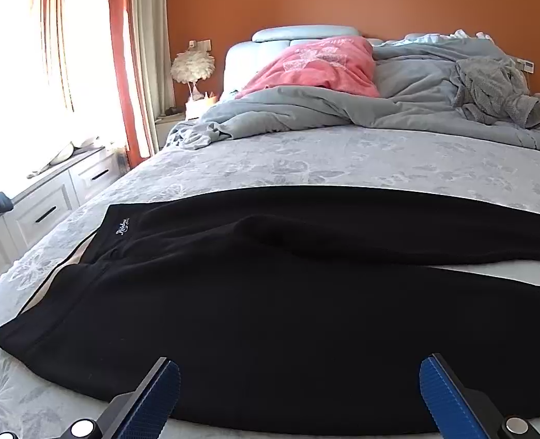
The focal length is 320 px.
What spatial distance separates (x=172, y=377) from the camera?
0.335 ft

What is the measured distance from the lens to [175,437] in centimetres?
18.5

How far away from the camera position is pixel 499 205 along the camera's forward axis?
44.8 centimetres

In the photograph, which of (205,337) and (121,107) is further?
(121,107)

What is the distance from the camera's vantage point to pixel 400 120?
3.486ft

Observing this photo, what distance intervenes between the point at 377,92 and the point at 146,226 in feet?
3.532

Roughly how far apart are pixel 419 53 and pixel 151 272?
67.32 inches

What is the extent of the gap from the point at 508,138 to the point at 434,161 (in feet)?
2.036

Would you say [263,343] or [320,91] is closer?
[263,343]

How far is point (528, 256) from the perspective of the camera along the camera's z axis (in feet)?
1.073

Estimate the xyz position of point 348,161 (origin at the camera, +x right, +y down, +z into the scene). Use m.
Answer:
(0.178, -0.138, 0.720)

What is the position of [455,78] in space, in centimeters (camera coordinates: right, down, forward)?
(81.6, -69.0, 120.1)

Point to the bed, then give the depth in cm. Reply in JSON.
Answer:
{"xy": [352, 159], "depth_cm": 73.8}

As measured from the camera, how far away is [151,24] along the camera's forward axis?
1813 millimetres

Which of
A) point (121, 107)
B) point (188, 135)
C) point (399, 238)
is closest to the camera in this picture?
point (399, 238)

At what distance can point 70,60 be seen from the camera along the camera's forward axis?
1.744 m

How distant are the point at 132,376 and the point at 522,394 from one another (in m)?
0.323

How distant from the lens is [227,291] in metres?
0.309
